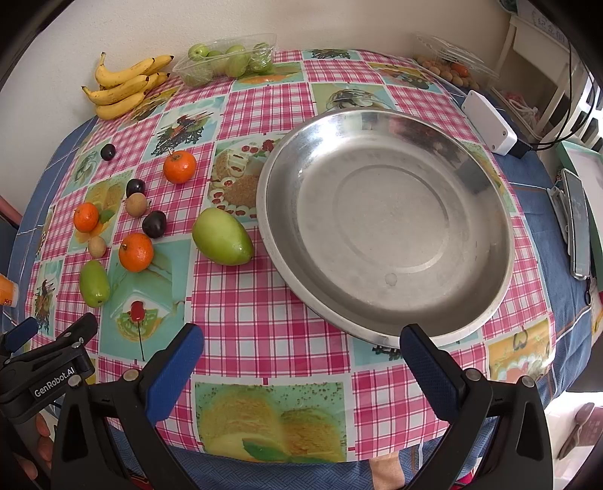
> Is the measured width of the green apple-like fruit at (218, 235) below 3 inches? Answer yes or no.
Yes
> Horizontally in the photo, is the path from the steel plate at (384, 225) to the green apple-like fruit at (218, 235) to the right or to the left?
Left
